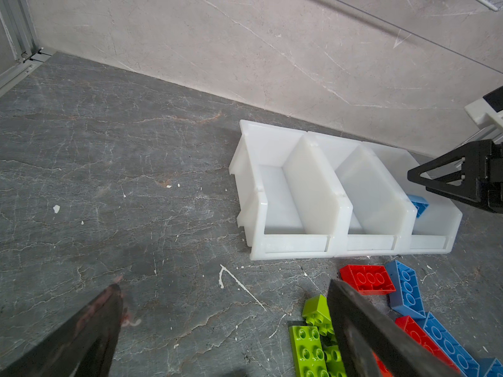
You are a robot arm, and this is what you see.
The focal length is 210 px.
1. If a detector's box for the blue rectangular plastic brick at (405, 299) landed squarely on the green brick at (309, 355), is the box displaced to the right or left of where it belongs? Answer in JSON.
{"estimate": "left"}
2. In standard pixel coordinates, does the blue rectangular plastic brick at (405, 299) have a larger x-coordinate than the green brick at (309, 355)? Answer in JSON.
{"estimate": "yes"}
